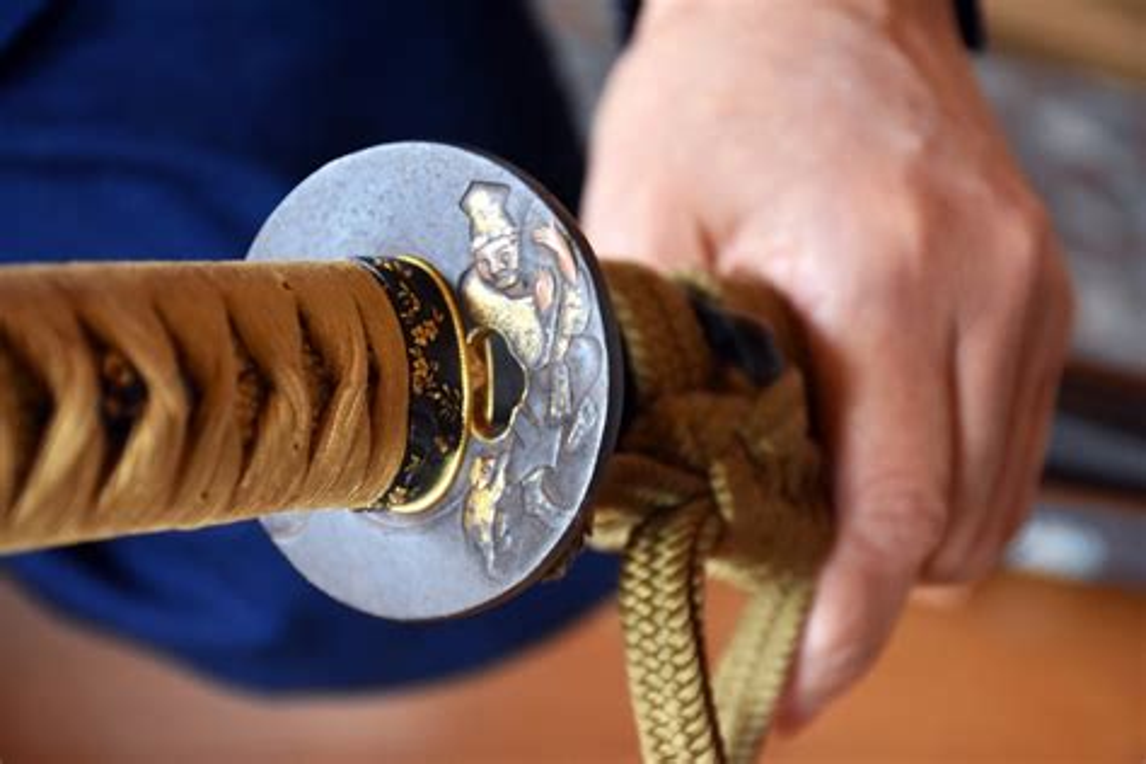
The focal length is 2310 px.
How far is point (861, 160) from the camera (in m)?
0.482
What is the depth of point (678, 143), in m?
0.494
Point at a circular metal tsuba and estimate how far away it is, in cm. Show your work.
Pixel: (540, 346)
Edges: (458, 148), (477, 608)
Size in the image = sqrt((477 - 458)^2 + (608 - 148)^2) = 460 px
Real size ≈ 7.4 cm
Depth = focal length * real size / size in the image = 2310 * 7.4 / 460 = 37.2 cm
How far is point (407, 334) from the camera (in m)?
0.367
